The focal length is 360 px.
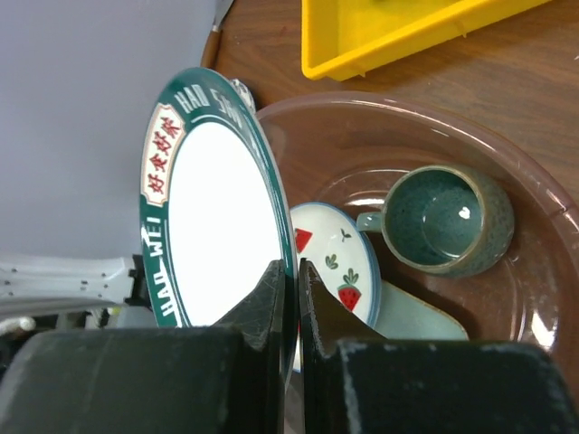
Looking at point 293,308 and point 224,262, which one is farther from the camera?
point 224,262

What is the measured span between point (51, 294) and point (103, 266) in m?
0.077

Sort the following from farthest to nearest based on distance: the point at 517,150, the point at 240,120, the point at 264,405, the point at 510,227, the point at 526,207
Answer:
the point at 526,207, the point at 510,227, the point at 517,150, the point at 240,120, the point at 264,405

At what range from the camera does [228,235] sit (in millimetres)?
211

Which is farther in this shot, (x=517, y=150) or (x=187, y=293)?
(x=187, y=293)

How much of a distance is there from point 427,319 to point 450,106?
23.0cm

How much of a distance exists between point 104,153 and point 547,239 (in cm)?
77.1

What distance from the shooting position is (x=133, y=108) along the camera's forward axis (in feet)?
2.399

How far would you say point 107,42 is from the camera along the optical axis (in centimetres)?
65.2

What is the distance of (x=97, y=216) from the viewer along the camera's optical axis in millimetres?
789

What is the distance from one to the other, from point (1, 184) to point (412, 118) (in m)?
0.743

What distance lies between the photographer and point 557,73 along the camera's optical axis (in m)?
0.319

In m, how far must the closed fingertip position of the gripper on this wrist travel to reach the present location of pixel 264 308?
0.060

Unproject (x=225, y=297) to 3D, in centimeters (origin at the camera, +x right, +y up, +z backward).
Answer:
(-4.4, -4.7, -22.2)

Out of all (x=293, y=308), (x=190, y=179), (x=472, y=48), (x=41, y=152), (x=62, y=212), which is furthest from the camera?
(x=62, y=212)

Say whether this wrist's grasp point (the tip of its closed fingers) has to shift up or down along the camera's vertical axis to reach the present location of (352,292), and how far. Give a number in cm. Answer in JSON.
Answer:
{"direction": "down", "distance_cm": 6.0}

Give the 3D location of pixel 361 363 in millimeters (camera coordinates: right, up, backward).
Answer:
(6, -13, -32)

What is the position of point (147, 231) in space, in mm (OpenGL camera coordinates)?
(-117, -7, -279)

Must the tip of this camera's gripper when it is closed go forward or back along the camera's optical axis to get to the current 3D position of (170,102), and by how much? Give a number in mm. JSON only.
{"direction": "forward", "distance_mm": 68}

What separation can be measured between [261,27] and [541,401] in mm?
691

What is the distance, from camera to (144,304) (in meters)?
0.572

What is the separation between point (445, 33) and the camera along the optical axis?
1.199ft

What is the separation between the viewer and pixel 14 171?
65.1 centimetres

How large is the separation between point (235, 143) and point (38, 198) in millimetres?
702

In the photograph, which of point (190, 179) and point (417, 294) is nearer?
point (190, 179)

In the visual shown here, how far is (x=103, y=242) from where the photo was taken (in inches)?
32.51

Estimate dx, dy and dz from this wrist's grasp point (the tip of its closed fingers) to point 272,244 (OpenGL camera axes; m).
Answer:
(-0.010, 0.008, -0.019)
